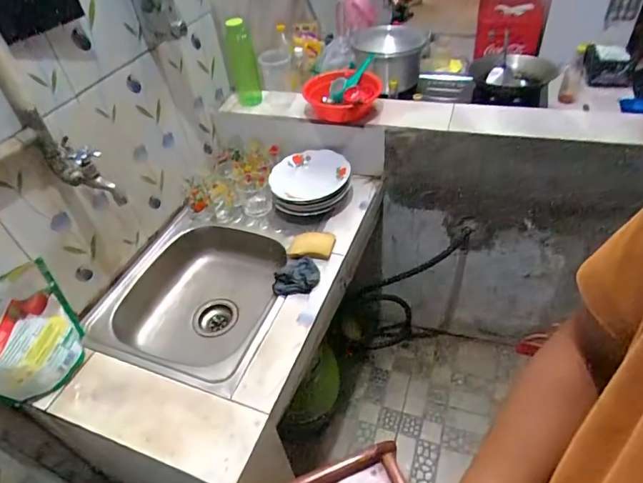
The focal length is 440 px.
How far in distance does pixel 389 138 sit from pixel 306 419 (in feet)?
2.944

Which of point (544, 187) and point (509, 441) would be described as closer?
point (509, 441)

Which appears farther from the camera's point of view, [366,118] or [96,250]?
[366,118]

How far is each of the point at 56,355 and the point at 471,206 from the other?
103.6cm

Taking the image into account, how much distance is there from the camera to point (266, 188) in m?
1.114

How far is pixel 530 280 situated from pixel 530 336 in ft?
0.845

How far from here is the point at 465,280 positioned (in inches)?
55.83

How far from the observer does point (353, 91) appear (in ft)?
3.658

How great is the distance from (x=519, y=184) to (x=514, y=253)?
230mm

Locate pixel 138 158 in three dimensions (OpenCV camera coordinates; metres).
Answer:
(-0.419, -0.190, 1.001)

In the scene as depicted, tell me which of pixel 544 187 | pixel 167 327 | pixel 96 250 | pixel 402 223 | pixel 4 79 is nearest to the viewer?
pixel 4 79

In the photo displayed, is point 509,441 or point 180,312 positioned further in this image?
point 180,312

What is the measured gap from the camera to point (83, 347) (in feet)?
2.846

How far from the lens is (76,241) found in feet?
2.900

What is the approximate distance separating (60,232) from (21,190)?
4.68 inches

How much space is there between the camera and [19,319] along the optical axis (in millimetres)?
776

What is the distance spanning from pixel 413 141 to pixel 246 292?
55.9cm

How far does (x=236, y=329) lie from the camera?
105.6cm

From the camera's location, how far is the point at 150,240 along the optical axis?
108.4 centimetres

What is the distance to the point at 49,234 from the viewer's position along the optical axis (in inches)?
32.70

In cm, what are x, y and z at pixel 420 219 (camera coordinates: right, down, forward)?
(29.4, -6.5, 130.0)

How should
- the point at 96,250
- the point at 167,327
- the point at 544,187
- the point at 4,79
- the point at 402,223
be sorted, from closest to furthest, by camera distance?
1. the point at 4,79
2. the point at 96,250
3. the point at 167,327
4. the point at 544,187
5. the point at 402,223

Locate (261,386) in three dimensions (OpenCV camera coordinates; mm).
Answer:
(-110, 269, 811)
